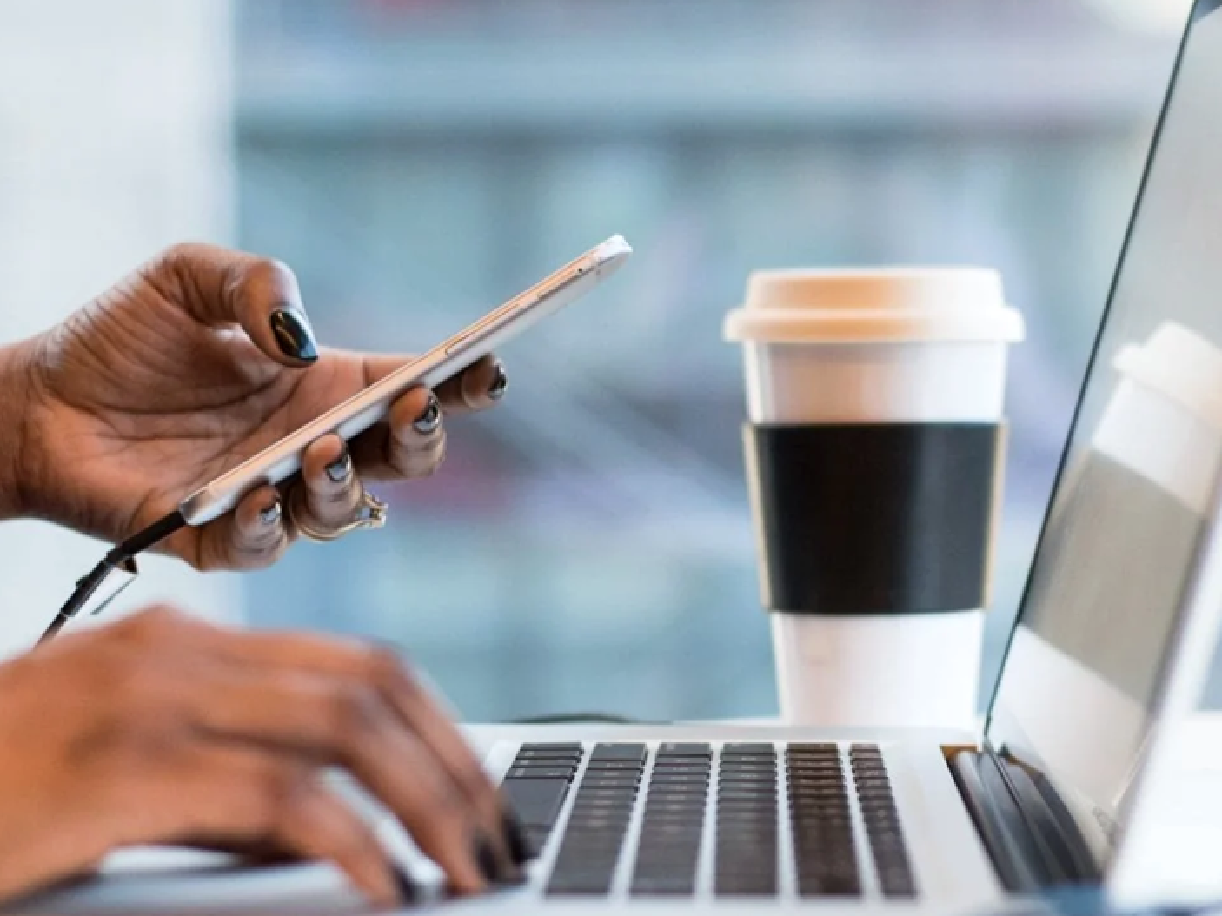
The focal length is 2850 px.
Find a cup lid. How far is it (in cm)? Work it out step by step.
Pixel: (873, 306)
Endpoints: (730, 310), (1016, 310)
Apparent size = 1016 - 730 = 286 px
Actual size ≈ 8.8 cm
Depth = focal length * actual size / apparent size = 2850 * 8.8 / 286 = 87.7 cm
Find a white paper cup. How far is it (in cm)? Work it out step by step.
Pixel: (876, 484)
Endpoints: (873, 268), (876, 723)
Apparent size = sqrt((876 - 873)^2 + (723 - 268)^2) = 455 px
Actual size ≈ 14.1 cm
Depth = focal length * actual size / apparent size = 2850 * 14.1 / 455 = 88.3 cm
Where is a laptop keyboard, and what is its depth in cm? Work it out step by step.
Pixel: (711, 819)
Endpoints: (506, 798), (903, 833)
Apparent size = sqrt((903 - 506)^2 + (833 - 798)^2) = 399 px
Actual size ≈ 9.2 cm
Depth = focal length * actual size / apparent size = 2850 * 9.2 / 399 = 65.7 cm
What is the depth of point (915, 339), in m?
0.87
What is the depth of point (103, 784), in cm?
58.4
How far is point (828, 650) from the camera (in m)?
0.89
